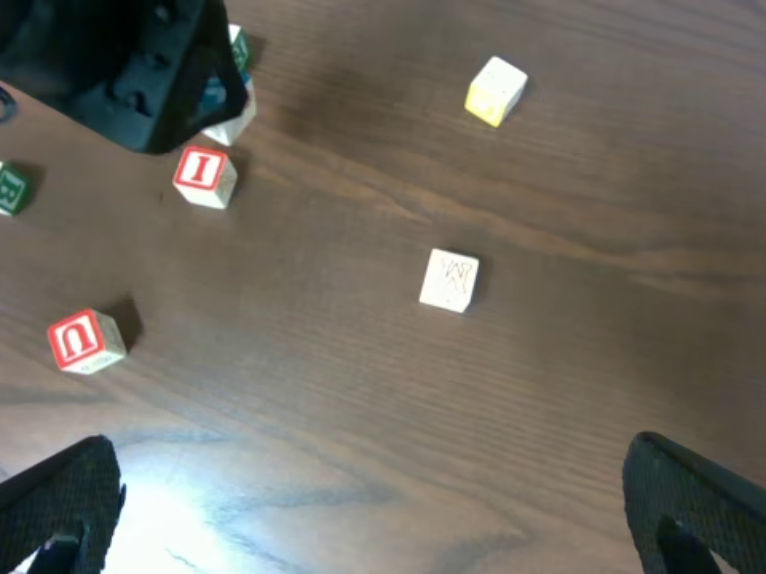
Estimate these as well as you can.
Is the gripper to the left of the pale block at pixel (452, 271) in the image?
Yes
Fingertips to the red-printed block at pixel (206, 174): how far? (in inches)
My estimate: 11.7 inches.
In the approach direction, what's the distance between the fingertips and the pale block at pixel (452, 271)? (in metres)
0.228 metres forward.
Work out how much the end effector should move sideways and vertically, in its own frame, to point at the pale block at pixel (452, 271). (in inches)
The gripper should go 2.1 inches right and 2.2 inches down.
